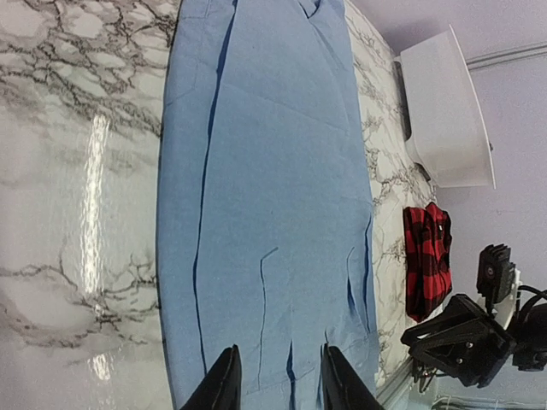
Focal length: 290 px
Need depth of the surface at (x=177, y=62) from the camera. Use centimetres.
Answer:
17.6 cm.
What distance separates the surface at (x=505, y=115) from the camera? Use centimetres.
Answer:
62.5 cm.
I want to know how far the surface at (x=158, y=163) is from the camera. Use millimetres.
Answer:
165 mm.
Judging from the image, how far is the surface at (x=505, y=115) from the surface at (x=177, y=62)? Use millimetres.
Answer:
871 mm.
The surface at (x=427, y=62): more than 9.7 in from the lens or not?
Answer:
Yes.
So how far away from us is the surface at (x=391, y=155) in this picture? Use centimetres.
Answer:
46.2 cm.
